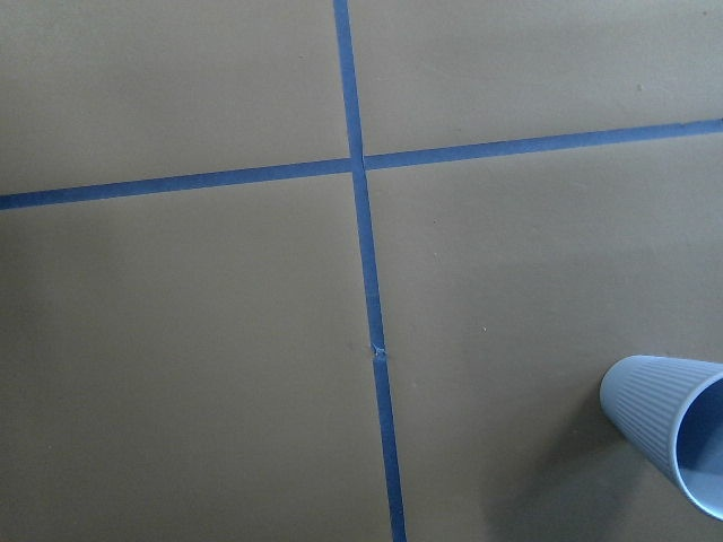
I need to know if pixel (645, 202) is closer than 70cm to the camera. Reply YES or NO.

YES

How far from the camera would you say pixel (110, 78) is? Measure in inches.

14.2in

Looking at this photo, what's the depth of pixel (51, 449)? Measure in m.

0.365m

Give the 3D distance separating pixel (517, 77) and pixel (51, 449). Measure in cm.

41.7cm

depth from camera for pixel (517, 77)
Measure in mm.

368mm

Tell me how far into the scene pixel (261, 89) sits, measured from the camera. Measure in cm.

36.3cm

